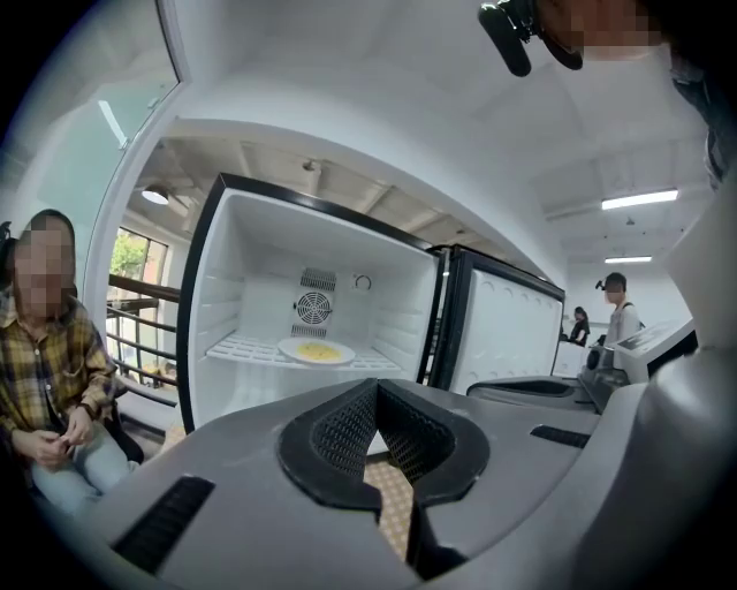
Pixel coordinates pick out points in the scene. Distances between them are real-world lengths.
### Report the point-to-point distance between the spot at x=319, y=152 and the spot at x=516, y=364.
About 1613 millimetres

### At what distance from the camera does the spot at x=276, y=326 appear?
About 391 millimetres

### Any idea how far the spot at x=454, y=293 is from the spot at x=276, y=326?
About 398 millimetres

